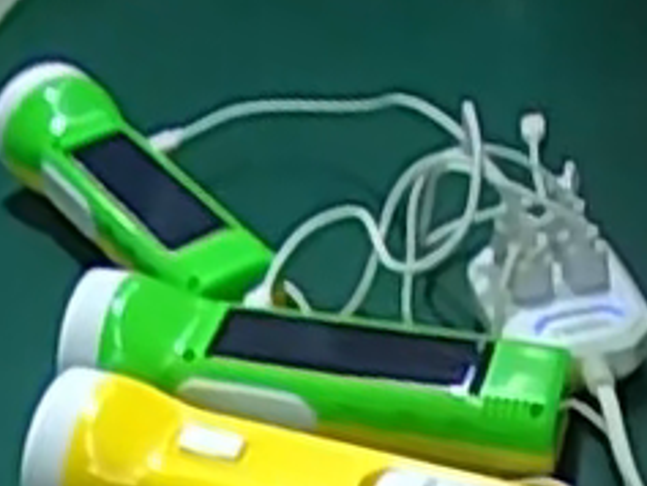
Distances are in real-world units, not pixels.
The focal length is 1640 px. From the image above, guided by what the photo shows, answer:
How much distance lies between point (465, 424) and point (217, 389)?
0.265 feet

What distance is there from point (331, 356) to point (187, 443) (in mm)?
61

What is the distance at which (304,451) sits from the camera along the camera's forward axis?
49.2 centimetres

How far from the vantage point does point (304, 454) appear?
49.1 cm

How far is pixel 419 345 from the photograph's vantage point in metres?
0.53

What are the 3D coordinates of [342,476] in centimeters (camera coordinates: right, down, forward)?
(0.6, 6.9, 48.4)

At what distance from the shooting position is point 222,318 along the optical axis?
1.795ft

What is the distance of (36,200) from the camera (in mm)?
681

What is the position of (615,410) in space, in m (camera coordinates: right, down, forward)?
(0.095, 0.055, 0.536)

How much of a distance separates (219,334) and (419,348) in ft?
0.22

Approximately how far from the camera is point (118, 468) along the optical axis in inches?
19.63

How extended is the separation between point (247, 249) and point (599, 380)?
0.443ft

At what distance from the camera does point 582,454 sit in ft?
1.77

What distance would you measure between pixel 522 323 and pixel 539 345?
15 millimetres

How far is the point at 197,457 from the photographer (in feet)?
1.61

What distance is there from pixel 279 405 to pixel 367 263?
0.264 ft

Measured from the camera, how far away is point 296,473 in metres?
0.48

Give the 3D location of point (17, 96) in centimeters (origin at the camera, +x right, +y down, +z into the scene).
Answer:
(-13.0, -6.2, 69.2)
